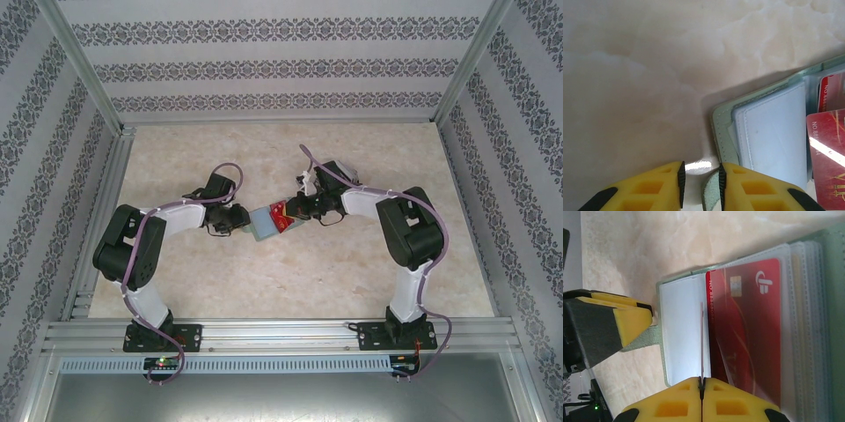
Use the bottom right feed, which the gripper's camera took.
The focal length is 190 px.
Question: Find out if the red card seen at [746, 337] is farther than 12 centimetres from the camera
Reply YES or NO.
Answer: NO.

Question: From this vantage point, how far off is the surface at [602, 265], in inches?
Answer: 13.8 inches.

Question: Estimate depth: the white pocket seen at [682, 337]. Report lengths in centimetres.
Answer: 15.3 centimetres.

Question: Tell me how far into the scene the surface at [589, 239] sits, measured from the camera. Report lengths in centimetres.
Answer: 40.7 centimetres.

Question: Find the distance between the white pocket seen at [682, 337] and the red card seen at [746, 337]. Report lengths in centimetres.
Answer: 6.7 centimetres.

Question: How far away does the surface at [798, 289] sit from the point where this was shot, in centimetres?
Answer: 8.0 centimetres.

